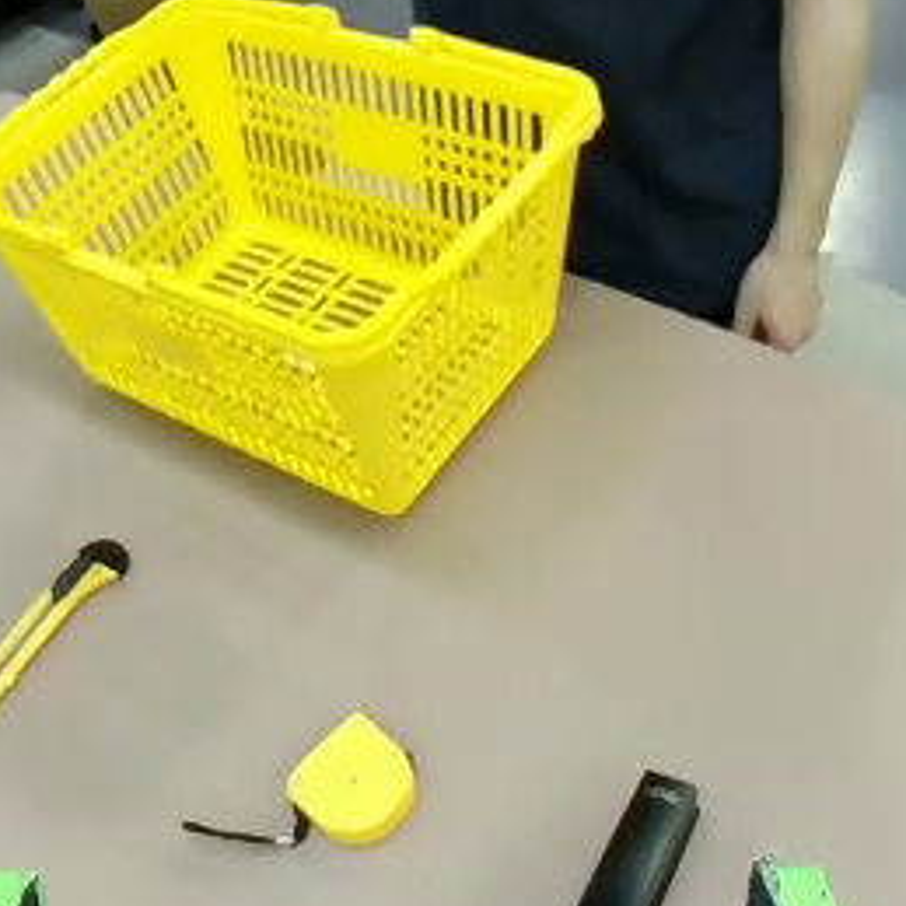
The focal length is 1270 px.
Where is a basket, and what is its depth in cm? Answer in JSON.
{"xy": [281, 222], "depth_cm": 94.3}
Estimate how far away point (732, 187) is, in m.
0.953
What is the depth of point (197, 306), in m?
0.645
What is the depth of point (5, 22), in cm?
316.0
